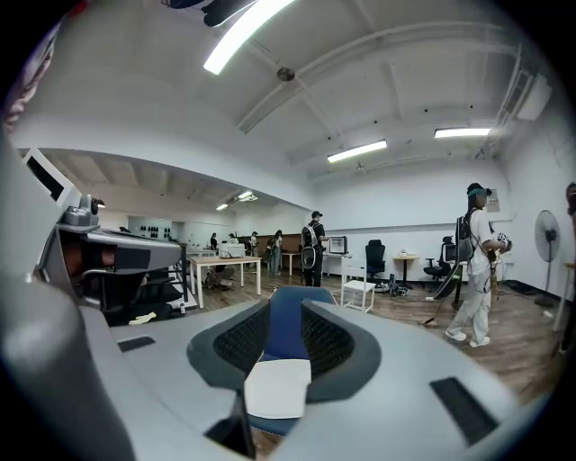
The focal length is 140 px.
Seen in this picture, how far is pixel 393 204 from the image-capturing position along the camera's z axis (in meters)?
2.771

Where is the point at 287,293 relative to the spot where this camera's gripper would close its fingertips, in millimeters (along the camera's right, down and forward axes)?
(5, 255, 526)

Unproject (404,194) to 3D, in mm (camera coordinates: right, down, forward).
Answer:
(2779, -873, 2587)

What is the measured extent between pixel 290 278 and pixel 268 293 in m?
1.207

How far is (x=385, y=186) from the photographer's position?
9.455 ft

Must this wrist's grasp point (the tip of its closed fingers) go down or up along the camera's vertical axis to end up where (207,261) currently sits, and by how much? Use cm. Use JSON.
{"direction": "down", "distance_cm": 39.4}

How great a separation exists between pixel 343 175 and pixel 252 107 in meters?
2.860

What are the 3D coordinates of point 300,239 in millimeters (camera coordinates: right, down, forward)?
(407, 285, 4510)

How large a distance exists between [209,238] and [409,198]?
6.419 m

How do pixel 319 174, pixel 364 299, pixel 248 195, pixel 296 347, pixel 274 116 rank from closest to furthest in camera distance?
1. pixel 296 347
2. pixel 364 299
3. pixel 274 116
4. pixel 319 174
5. pixel 248 195

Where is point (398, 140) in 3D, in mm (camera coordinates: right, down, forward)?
(2313, -1922, 2046)

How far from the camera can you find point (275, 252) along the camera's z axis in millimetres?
4041

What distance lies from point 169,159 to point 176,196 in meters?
4.107

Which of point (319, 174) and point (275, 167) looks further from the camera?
point (319, 174)

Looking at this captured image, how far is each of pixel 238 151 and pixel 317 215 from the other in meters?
1.947

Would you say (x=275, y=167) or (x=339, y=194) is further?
(x=339, y=194)

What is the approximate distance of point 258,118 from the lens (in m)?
1.989

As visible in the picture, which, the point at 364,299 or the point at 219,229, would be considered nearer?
the point at 364,299

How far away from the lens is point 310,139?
101.90 inches

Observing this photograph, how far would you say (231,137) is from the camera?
2.085 meters

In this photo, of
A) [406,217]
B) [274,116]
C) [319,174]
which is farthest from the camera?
[319,174]

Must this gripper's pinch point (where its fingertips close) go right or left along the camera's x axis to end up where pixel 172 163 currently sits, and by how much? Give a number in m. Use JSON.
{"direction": "left", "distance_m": 1.599}

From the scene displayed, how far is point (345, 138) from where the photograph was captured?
236.3 cm

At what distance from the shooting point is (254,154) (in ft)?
8.097

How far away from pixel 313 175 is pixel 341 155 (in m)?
1.543

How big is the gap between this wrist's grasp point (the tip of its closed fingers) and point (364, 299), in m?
1.859

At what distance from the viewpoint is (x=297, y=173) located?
11.495 feet
